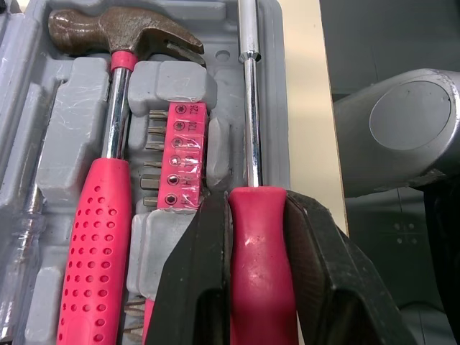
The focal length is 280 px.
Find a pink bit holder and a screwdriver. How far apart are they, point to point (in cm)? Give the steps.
Pink bit holder: at (179, 154), depth ≈ 11.2 cm
Screwdriver: at (251, 108), depth ≈ 11.1 cm
Difference across the image ≈ 3.4 cm
Depth difference = 11.2 - 11.1 = 0.1 cm
Straight-line distance = √(difference across the image² + depth difference²) = √(3.4² + 0.1²) = 3.4 cm
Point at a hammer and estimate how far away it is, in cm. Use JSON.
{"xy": [108, 216], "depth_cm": 10.3}
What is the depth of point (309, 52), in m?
0.151
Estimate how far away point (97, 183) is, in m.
0.107
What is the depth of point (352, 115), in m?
0.241
